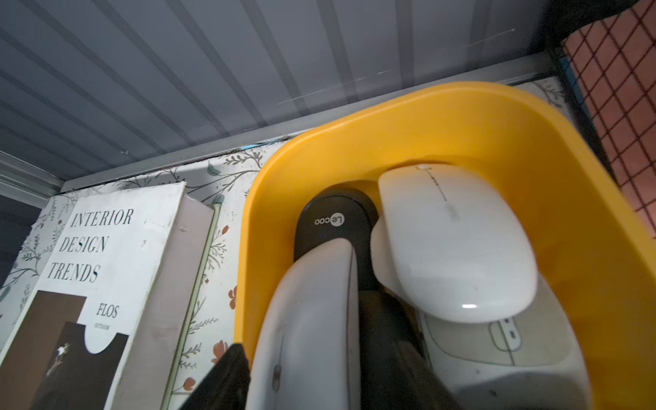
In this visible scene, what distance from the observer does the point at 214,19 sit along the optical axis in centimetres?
20.7

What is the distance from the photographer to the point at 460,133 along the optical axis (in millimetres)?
154

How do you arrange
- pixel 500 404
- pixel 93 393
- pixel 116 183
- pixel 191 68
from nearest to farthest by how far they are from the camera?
pixel 500 404, pixel 93 393, pixel 191 68, pixel 116 183

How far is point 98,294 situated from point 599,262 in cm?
30.8

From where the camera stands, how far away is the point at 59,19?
0.673 feet

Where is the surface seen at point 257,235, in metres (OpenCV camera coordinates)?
(-0.044, 0.018, 0.152)

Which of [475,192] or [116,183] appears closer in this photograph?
[475,192]

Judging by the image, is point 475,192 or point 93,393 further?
point 93,393

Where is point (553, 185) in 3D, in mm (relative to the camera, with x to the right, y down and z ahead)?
(97, -8, 115)

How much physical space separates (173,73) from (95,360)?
243 millimetres

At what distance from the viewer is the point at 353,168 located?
182mm

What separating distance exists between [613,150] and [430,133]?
103 millimetres

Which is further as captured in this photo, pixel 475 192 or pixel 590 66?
pixel 590 66

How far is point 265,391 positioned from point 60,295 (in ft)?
0.836

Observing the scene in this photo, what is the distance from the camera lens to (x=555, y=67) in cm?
20.1

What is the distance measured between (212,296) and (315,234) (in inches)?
4.59

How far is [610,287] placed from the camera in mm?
95

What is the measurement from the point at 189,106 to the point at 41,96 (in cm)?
16.7

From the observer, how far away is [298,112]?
0.291m

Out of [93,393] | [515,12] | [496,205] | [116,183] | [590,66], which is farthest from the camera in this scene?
[116,183]

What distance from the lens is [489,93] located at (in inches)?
5.17

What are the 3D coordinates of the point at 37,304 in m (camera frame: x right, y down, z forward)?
(-0.268, 0.086, 0.215)

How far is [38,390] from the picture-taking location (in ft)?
0.571
